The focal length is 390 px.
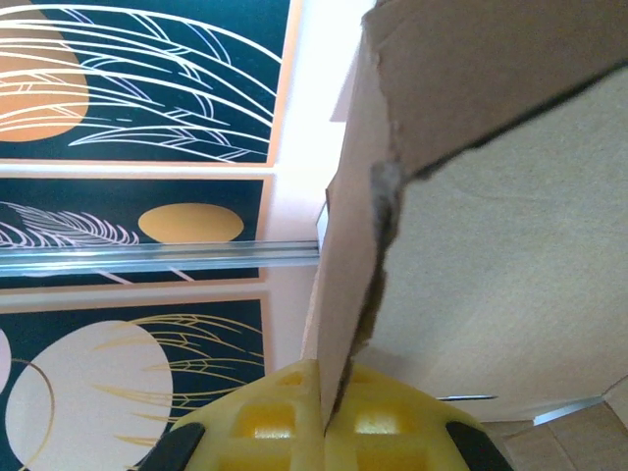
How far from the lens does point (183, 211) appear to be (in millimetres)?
645

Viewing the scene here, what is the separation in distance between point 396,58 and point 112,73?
1.354 ft

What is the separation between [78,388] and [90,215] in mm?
293

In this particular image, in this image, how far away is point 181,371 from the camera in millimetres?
686

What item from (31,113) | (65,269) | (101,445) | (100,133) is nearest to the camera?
(31,113)

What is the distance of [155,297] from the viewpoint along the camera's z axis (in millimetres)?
730

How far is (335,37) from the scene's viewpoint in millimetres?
378

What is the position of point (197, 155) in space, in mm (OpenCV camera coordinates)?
(-155, -113, 518)

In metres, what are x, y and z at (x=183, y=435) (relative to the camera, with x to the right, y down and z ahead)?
(-0.020, 0.031, 0.061)

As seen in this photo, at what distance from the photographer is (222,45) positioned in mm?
372

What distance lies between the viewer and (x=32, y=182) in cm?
52.5

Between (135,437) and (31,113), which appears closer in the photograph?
(31,113)

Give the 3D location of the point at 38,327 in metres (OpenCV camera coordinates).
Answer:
(-0.482, 0.153, 0.672)

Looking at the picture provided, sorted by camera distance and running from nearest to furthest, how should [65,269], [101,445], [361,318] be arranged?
[361,318] → [101,445] → [65,269]

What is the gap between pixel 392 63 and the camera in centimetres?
6.1

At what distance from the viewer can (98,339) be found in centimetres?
68.3

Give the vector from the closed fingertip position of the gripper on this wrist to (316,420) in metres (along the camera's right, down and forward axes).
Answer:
(-0.002, -0.004, -0.029)

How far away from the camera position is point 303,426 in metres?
0.063

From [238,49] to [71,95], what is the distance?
18.7 cm

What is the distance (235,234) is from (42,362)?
391 millimetres

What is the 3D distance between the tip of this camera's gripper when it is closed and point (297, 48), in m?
0.370

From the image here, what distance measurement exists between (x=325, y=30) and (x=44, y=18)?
24.5 cm

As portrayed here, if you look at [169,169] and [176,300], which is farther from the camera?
[176,300]

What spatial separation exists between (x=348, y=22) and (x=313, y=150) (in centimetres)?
19.5

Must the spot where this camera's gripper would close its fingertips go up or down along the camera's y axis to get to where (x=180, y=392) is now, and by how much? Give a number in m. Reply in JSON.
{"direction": "down", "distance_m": 0.233}

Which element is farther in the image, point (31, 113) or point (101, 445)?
point (101, 445)

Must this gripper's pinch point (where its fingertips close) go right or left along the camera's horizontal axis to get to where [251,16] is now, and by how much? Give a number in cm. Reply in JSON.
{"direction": "left", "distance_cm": 5.8}
